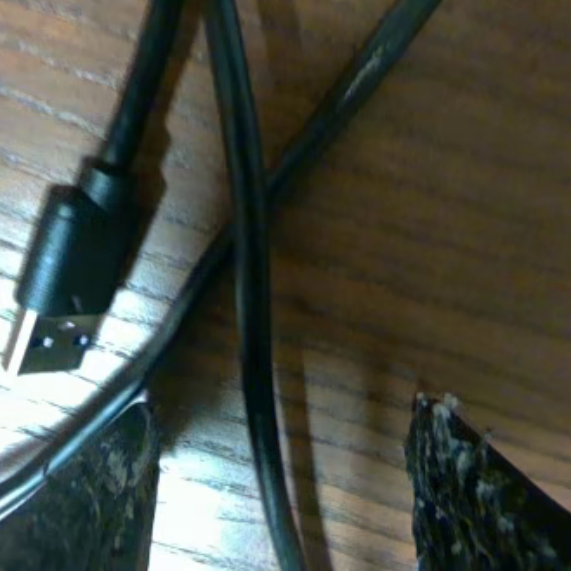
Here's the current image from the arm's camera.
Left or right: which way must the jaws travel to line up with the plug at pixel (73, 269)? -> Left, that's it.
